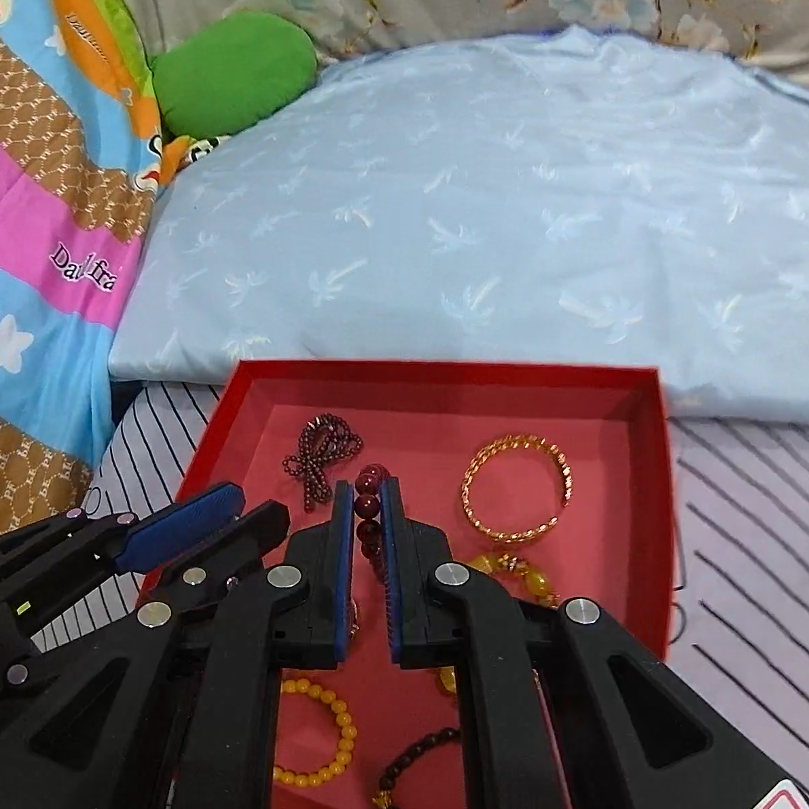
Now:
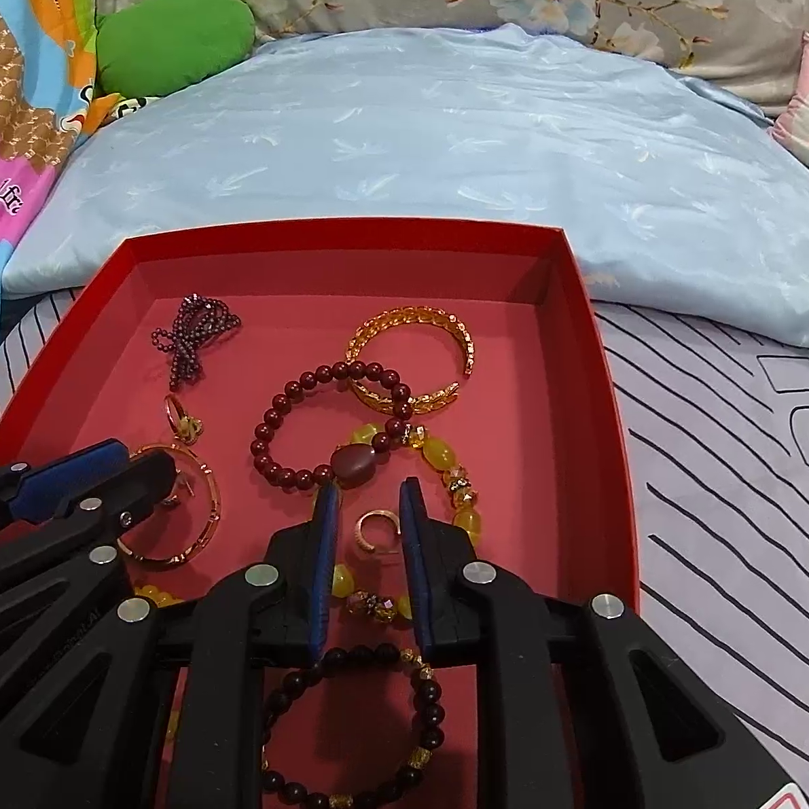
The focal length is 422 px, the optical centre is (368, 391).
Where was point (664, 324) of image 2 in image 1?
[743, 431]
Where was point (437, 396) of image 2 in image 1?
[539, 530]
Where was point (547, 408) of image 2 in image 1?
[628, 534]
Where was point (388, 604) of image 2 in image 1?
hidden
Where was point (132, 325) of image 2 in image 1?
[257, 435]
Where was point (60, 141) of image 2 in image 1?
[139, 202]
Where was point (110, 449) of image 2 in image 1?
moved
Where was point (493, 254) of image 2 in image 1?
[592, 388]
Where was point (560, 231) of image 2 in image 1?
[655, 371]
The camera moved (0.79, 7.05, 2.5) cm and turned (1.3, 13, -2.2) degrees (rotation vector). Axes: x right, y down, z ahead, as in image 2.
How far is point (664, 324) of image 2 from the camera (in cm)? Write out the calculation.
In image 1: (743, 431)
Lens distortion: too large to triangulate
Estimated depth: about 18.6 cm
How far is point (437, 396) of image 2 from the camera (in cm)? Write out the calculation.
In image 1: (539, 530)
Lens distortion: too large to triangulate
Estimated depth: about 16.7 cm
